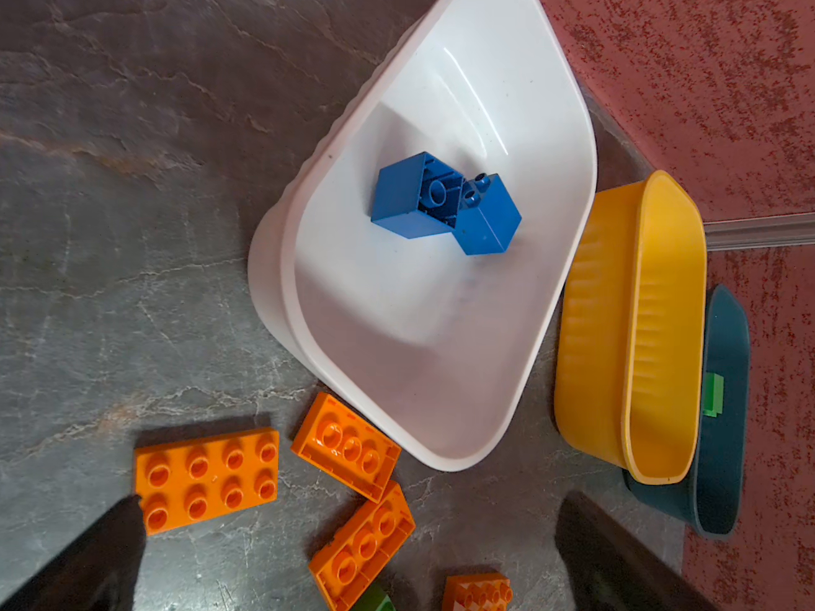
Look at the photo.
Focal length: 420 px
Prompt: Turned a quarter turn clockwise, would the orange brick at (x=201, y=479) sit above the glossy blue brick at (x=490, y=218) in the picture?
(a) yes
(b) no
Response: (a) yes

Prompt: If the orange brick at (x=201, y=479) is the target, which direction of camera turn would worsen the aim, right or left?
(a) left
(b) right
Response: (b) right

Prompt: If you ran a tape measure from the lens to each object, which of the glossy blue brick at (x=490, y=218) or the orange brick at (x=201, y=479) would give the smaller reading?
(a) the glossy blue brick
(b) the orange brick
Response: (b) the orange brick

